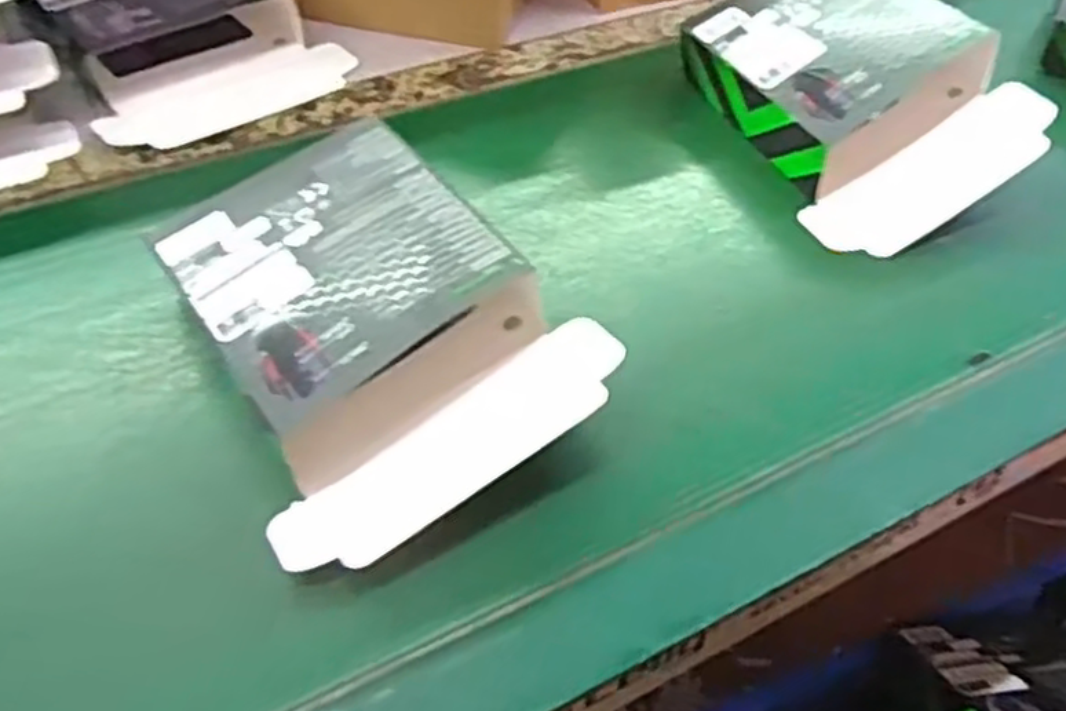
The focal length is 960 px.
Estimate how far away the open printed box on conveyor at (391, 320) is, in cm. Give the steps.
Edges: (279, 567), (617, 337)
Physical span ≈ 23.3 cm
Span in pixels = √((617 - 279)² + (567 - 337)²) = 409 px
Depth = focal length × physical span / span in pixels = 960 × 23.3 / 409 = 54.7 cm
